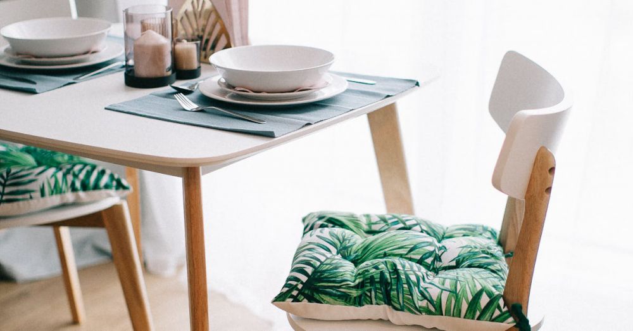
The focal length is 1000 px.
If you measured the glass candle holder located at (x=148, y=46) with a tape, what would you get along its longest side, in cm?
The length of the glass candle holder located at (x=148, y=46) is about 16cm.

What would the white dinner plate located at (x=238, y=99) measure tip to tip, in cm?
In the real world, the longest dimension of the white dinner plate located at (x=238, y=99) is about 26cm.

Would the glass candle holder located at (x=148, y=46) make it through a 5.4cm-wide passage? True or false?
false

